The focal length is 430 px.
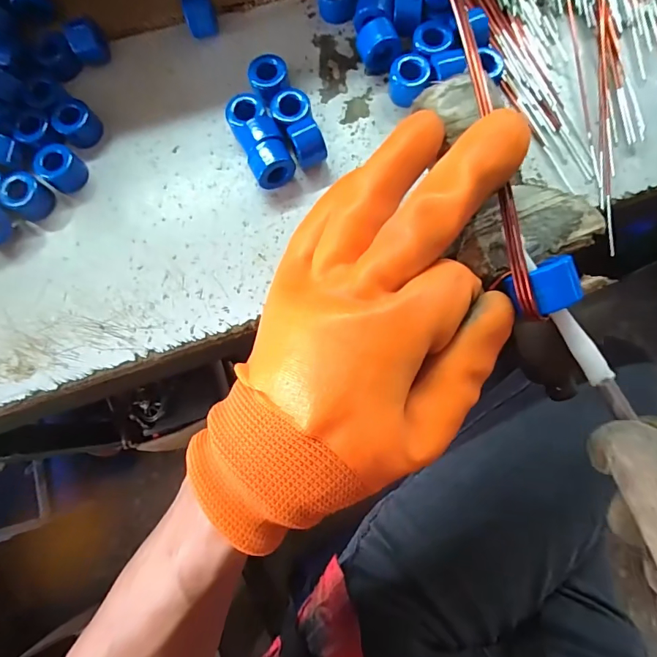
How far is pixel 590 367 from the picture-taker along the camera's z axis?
188 mm

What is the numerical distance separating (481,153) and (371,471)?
13.3 centimetres

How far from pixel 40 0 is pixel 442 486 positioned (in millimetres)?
503

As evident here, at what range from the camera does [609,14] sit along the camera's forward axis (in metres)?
0.303

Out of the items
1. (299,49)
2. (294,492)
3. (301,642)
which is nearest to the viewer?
(294,492)

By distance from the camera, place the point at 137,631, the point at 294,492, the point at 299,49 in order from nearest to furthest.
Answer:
the point at 294,492 → the point at 137,631 → the point at 299,49

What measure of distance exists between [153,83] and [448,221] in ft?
0.910

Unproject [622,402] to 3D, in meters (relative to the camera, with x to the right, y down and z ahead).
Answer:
(0.127, 0.032, 0.188)

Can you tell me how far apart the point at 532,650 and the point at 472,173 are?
38.5 cm

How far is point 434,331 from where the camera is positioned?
0.170 m

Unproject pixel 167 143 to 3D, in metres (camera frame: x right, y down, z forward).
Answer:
(-0.116, -0.133, 0.311)

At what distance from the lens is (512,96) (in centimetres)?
29.6

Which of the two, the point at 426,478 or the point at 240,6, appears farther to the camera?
the point at 426,478

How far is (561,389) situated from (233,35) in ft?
1.106

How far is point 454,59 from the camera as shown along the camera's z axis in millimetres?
290

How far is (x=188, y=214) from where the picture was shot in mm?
298

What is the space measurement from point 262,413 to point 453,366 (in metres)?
0.081

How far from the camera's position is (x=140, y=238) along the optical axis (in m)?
0.296

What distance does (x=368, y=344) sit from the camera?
0.162 meters

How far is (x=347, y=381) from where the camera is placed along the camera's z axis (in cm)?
16.2

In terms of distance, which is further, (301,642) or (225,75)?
(301,642)

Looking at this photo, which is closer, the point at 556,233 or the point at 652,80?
the point at 556,233

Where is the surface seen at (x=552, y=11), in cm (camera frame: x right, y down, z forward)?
(15.9, -22.4, 30.7)
